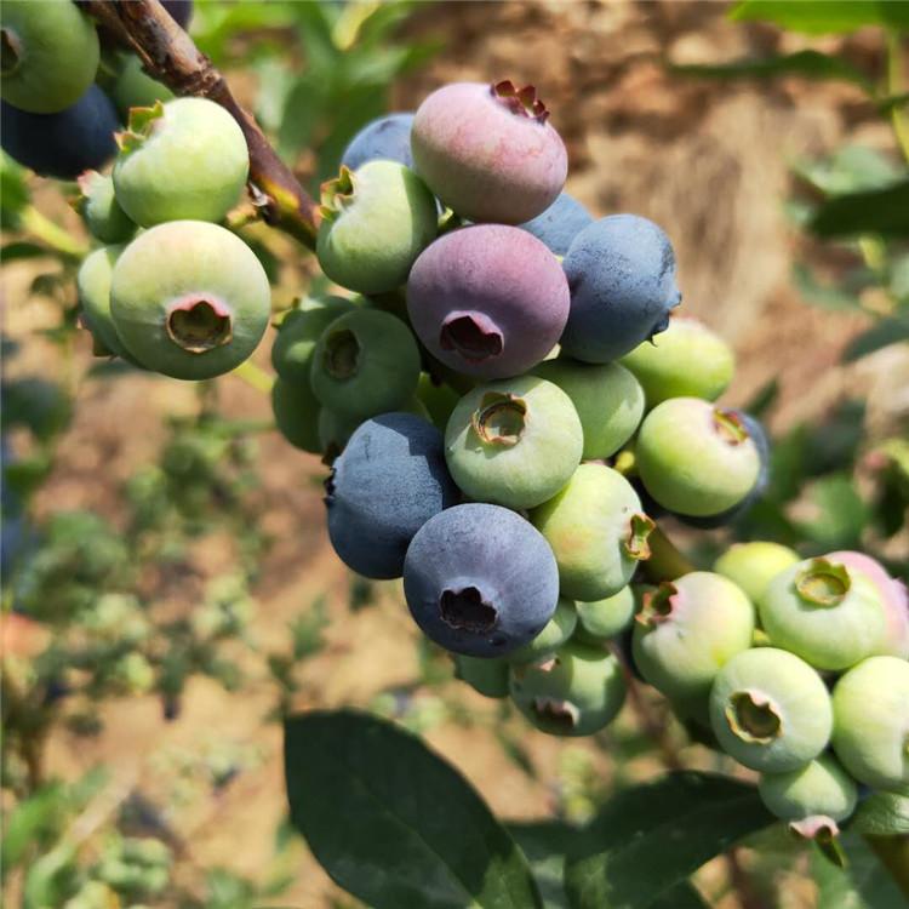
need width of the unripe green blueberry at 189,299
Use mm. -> 15 millimeters
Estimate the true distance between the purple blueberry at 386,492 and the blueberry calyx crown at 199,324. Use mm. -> 23 millimeters
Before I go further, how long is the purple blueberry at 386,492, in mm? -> 16 millimeters
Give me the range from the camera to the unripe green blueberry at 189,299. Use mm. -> 136 millimeters
